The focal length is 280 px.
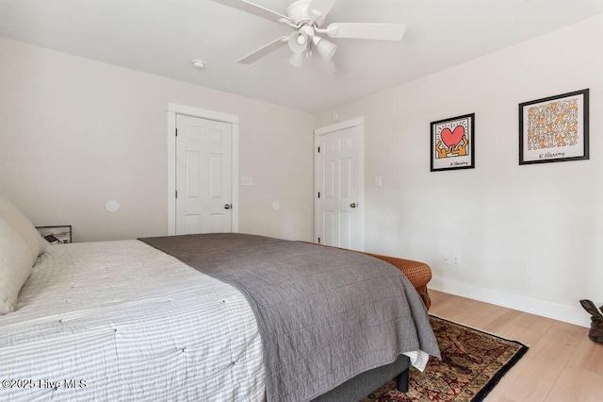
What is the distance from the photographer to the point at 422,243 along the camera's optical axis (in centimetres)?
312

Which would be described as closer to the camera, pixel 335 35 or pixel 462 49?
pixel 335 35

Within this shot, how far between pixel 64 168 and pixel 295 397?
295 centimetres

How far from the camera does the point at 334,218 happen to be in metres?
4.13

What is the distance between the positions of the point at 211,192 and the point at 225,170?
34 centimetres

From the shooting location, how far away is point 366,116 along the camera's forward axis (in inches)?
145

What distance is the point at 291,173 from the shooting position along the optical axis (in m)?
4.21

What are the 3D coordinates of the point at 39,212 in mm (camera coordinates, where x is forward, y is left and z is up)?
(2473, 2347, -105)

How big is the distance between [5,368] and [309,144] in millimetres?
4139

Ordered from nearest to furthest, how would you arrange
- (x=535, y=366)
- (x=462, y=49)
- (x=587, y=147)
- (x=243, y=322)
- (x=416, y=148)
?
(x=243, y=322) → (x=535, y=366) → (x=587, y=147) → (x=462, y=49) → (x=416, y=148)

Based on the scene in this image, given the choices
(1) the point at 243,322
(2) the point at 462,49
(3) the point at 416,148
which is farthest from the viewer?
(3) the point at 416,148

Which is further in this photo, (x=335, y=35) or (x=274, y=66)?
(x=274, y=66)

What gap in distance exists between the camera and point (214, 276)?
107 centimetres

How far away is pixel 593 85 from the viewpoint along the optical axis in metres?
2.11

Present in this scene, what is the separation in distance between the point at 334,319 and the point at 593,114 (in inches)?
103

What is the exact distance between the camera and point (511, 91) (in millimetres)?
2510

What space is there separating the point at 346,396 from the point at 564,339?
1.89 meters

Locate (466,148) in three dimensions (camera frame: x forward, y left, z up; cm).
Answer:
(278, -166, 53)

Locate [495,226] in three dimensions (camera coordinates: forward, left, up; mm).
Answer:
(2604, -1823, -244)

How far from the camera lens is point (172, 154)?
318cm

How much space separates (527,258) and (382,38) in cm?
221

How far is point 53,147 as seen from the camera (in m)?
2.55

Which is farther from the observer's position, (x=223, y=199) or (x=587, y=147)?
(x=223, y=199)
